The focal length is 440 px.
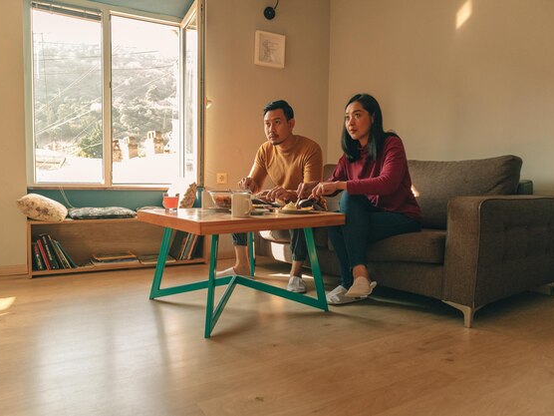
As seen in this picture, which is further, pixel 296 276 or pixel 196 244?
pixel 196 244

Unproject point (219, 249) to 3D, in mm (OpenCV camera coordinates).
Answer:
(-435, 317, 3355)

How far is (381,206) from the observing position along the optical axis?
2204 mm

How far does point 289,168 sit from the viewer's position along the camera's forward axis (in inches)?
103

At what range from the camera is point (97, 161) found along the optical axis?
3.25m

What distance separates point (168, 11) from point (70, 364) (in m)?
2.87

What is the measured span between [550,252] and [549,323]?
47cm

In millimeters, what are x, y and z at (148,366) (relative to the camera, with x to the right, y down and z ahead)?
(-402, 498, 1383)

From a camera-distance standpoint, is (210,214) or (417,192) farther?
(417,192)

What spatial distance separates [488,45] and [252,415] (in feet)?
8.33

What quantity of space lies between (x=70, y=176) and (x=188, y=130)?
92 centimetres

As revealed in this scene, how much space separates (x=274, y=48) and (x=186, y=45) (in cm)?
70

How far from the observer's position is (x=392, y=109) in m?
3.29

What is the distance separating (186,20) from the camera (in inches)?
132

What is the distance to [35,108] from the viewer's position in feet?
9.95

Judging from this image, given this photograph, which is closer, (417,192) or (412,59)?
(417,192)

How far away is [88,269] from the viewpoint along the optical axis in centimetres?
278

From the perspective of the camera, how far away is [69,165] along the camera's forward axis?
10.3 ft

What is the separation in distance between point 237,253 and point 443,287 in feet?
3.87

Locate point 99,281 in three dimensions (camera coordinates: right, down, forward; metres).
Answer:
(-1.03, 0.43, 2.55)

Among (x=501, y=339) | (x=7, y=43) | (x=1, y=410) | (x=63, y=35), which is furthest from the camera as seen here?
(x=63, y=35)

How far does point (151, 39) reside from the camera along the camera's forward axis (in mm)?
3430

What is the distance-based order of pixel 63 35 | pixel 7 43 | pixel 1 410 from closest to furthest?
pixel 1 410 → pixel 7 43 → pixel 63 35
